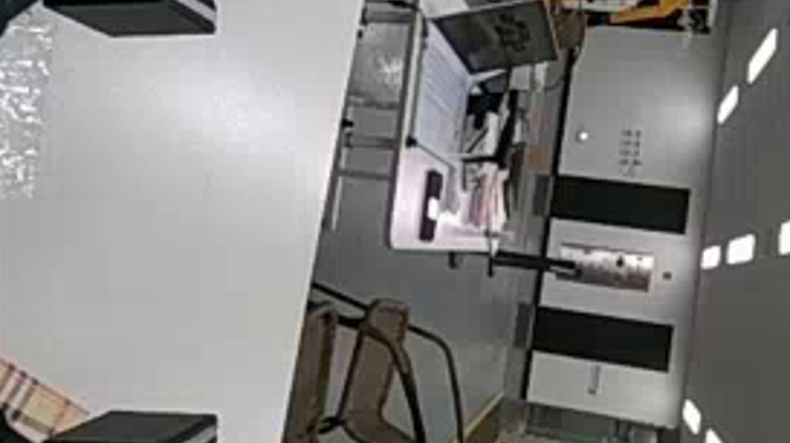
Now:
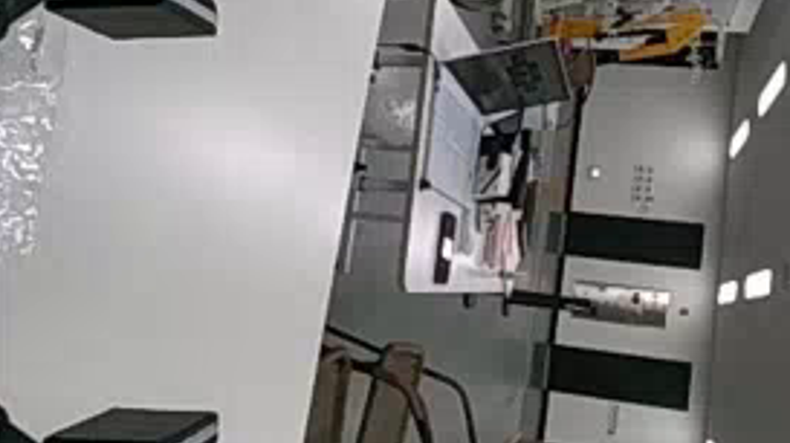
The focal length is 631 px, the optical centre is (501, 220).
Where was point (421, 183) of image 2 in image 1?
[407, 141]
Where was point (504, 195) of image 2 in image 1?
[491, 155]
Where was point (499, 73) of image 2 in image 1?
[487, 32]
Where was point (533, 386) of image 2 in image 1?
[517, 346]
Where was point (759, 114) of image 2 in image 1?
[749, 80]
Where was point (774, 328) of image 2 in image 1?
[755, 293]
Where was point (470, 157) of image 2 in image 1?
[457, 116]
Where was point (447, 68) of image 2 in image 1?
[435, 24]
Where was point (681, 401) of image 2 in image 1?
[662, 362]
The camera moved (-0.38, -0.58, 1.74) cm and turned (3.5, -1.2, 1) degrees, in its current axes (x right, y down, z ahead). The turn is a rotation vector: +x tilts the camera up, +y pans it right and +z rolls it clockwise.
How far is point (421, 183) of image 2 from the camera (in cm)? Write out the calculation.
In image 1: (407, 141)
Lens distortion: small
Corrected for the turn = (407, 141) rotated by (-3.5, 1.2, -1) degrees = (420, 182)
Parallax in x = 420 - 421 = -1 px, too small to triangulate
Depth ≈ 118.8 cm
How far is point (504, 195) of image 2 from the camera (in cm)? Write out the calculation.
In image 1: (491, 155)
Lens distortion: small
Corrected for the turn = (491, 155) rotated by (-3.5, 1.2, -1) degrees = (503, 194)
Parallax in x = 503 - 504 = -1 px, too small to triangulate
Depth ≈ 154.7 cm
